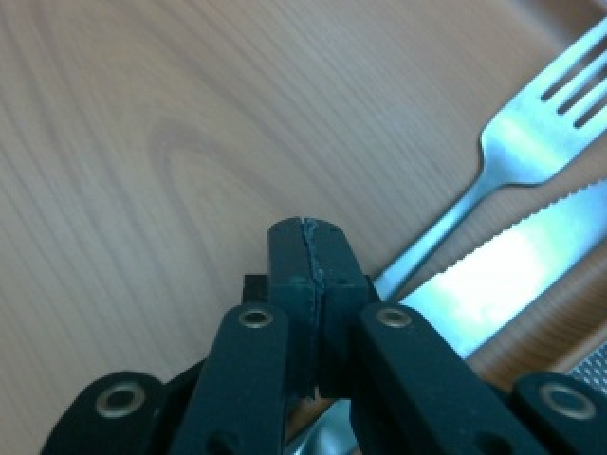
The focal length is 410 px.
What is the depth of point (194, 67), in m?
0.13
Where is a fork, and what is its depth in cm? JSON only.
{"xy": [562, 110], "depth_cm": 11.8}
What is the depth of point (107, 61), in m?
0.14
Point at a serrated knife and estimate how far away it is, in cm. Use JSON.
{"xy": [475, 296], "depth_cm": 10.6}
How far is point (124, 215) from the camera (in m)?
0.12
